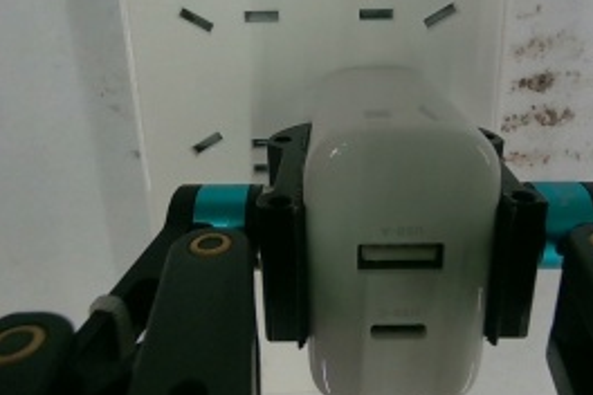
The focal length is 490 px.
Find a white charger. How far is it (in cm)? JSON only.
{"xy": [400, 167], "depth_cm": 7.4}
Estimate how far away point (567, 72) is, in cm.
14.3
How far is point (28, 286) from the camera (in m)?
0.157
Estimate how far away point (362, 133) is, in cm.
7.3
